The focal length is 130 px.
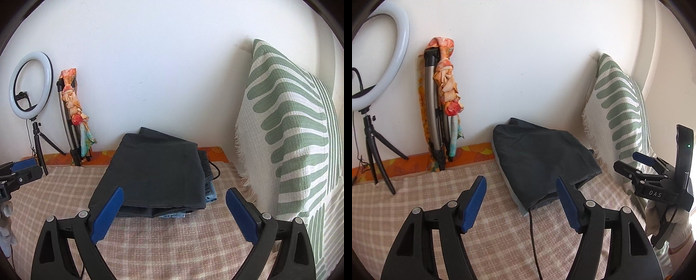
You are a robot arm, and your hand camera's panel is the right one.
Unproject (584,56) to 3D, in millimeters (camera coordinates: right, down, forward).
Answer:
(243, -331, 384)

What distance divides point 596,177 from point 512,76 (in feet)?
1.42

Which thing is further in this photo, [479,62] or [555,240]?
[479,62]

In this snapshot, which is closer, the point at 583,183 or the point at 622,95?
the point at 583,183

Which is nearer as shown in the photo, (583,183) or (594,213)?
(594,213)

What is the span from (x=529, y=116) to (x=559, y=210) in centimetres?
32.0

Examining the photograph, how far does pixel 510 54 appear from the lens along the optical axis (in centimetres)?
29.3

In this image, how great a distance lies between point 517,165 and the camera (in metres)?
0.31

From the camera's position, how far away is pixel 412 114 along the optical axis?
25.6cm

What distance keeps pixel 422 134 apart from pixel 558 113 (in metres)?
0.50

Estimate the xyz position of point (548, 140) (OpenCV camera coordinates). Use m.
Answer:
(0.081, -0.006, 0.392)

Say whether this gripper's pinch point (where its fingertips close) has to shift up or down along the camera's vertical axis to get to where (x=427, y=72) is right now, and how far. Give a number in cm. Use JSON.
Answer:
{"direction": "up", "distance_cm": 17.2}

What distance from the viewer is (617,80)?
0.37m

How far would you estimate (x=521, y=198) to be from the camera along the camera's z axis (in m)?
0.24

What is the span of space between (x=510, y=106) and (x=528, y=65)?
5.57 inches

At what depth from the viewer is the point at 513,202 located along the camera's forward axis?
29.4 cm

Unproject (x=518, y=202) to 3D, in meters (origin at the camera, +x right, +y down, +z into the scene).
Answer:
(-0.007, 0.128, 0.267)

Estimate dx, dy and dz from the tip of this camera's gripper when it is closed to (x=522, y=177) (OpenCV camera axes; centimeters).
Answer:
(0.3, 3.9, 14.5)

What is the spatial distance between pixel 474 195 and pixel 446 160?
0.32 meters

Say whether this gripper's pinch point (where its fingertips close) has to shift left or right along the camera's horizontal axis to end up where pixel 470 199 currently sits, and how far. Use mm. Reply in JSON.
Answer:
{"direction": "left", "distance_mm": 34}

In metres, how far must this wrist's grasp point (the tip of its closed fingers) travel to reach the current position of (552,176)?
0.17

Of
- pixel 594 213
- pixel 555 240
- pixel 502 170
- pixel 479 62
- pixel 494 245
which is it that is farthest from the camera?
pixel 502 170

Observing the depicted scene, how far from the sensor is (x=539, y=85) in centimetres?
39.7

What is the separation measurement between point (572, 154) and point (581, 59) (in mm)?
359

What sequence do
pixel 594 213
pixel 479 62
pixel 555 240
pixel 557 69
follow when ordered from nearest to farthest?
pixel 594 213 → pixel 555 240 → pixel 479 62 → pixel 557 69

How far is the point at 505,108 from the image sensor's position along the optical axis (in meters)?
0.40

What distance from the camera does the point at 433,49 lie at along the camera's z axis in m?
0.16
